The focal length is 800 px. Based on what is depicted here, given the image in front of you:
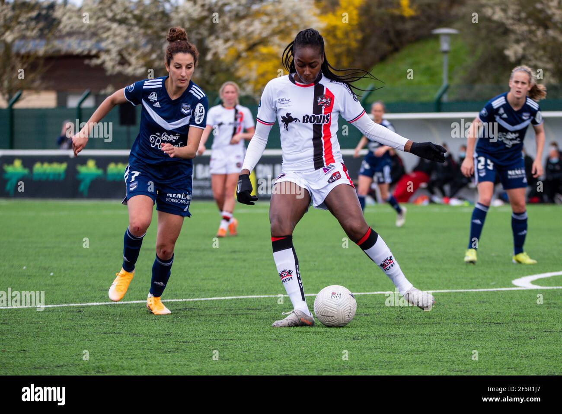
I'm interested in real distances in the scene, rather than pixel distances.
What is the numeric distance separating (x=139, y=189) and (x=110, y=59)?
103 feet

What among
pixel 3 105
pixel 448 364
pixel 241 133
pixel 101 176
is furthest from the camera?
pixel 3 105

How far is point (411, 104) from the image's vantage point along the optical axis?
77.4ft

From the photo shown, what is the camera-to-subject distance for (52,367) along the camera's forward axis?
15.1ft

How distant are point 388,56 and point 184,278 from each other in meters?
43.1

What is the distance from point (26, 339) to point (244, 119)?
8.46 meters

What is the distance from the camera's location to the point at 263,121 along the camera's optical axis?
6.16 meters

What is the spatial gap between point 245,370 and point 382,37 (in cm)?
4707

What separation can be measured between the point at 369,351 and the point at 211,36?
31.0 meters

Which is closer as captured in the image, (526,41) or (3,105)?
(526,41)

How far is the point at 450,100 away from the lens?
23.7m

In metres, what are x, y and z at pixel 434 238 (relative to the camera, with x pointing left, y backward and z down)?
(-2.52, -13.20, 0.52)

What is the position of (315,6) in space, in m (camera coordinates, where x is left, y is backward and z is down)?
(-2.15, -49.50, -12.38)

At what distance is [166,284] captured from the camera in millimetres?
7258

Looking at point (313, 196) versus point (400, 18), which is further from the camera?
point (400, 18)

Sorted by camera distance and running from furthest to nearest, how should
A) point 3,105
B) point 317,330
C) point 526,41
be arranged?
point 3,105 → point 526,41 → point 317,330

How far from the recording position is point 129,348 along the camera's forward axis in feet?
16.9

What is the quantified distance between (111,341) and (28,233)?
9.08 meters

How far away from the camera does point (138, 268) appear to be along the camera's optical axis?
9508 millimetres

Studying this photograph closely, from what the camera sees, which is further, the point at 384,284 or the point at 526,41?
the point at 526,41

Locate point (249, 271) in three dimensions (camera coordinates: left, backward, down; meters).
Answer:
(0.36, -9.22, 0.74)

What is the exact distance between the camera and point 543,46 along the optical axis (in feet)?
112

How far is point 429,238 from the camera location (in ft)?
43.3
